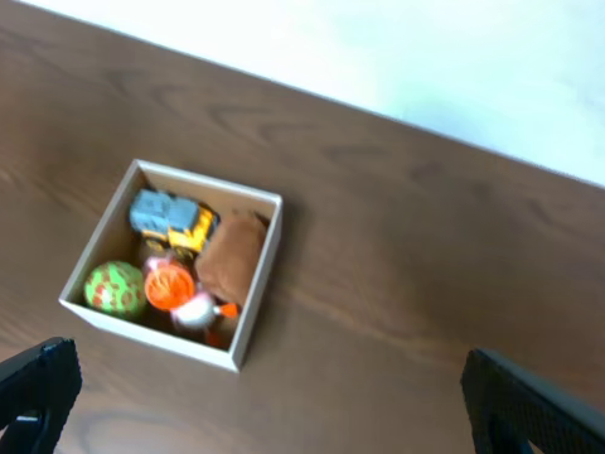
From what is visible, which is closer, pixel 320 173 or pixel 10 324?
pixel 10 324

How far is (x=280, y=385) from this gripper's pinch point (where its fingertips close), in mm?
405

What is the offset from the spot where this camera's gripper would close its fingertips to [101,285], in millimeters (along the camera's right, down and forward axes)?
(-200, 26, 312)

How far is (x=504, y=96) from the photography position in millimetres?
573

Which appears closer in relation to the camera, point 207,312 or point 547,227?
point 207,312

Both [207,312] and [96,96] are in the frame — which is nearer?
[207,312]

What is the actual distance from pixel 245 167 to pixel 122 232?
20.9 centimetres

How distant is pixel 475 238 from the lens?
58.2 cm

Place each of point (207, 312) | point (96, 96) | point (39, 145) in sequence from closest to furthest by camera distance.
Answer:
point (207, 312), point (39, 145), point (96, 96)

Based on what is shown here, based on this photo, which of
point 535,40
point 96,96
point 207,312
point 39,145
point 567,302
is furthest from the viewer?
point 96,96

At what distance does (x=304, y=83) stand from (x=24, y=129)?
458 mm

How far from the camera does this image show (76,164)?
0.588 metres

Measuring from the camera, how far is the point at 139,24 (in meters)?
0.699

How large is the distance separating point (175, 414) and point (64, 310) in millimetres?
192

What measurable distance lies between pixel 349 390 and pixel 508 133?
0.431 m

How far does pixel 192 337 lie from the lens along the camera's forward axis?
0.473 meters

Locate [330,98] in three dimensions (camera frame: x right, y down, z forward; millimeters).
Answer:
(46, -213, 686)

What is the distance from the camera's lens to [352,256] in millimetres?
555

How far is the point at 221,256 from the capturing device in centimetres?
45.3

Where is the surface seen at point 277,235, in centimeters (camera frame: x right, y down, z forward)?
(-3.2, 1.0, 51.8)

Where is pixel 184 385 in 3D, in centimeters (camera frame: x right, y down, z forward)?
(-13.6, 18.3, 46.1)

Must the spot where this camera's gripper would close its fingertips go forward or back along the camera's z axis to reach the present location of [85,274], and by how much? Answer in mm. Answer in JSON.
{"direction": "forward", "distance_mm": 321}

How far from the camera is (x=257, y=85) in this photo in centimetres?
68.8

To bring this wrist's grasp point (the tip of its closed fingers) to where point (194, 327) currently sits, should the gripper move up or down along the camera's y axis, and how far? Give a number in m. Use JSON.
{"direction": "down", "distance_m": 0.079}

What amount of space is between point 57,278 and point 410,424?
466mm

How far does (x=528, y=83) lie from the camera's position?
0.546 m

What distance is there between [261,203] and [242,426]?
0.821 feet
